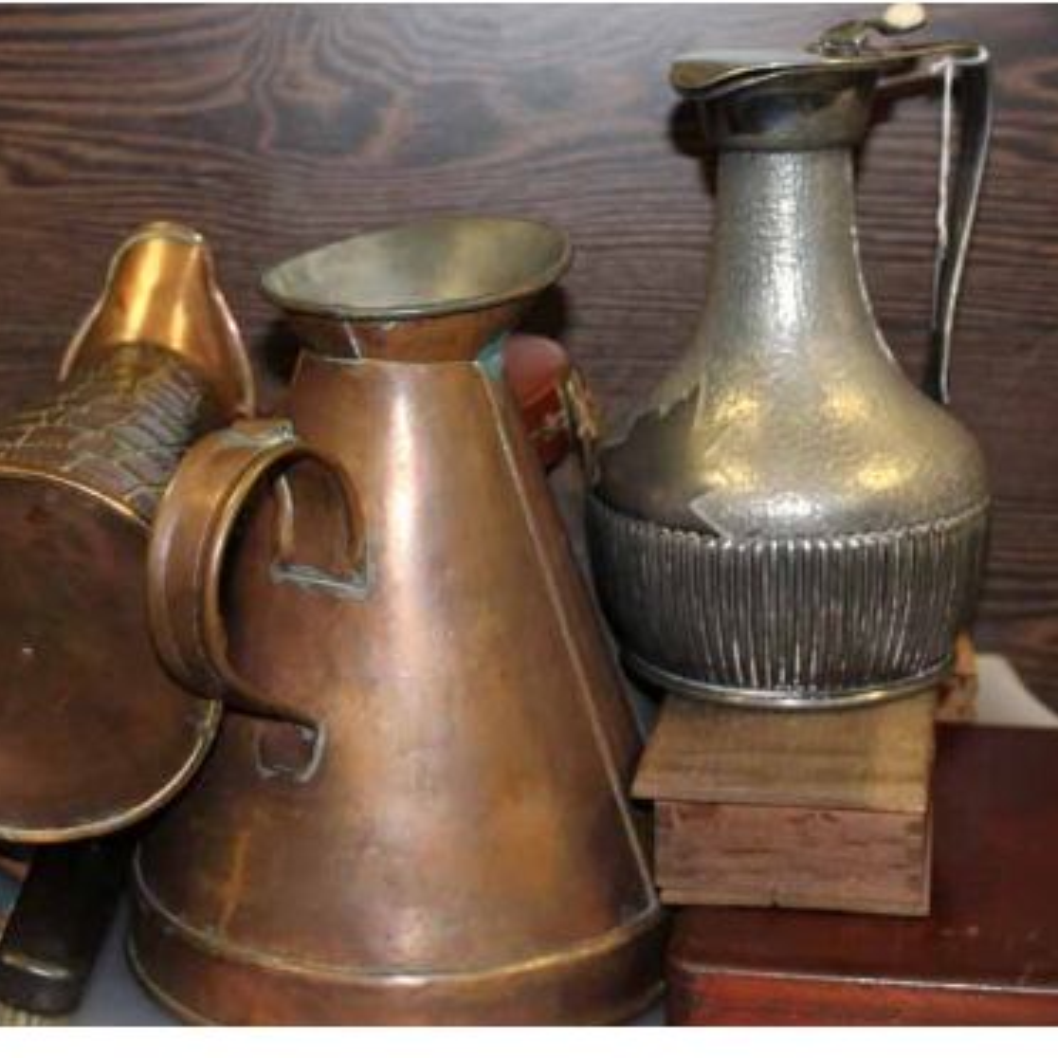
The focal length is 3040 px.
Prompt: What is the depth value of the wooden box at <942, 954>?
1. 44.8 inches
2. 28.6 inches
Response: 1

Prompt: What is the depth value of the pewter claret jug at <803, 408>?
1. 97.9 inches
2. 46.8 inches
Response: 2

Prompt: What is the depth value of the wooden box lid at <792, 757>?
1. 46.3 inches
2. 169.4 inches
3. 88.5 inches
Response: 1

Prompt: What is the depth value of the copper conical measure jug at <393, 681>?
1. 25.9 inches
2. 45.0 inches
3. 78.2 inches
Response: 2

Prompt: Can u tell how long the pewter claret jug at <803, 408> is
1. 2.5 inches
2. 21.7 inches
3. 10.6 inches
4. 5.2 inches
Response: 3

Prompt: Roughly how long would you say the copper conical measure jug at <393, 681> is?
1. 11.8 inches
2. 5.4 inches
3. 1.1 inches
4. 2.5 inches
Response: 1

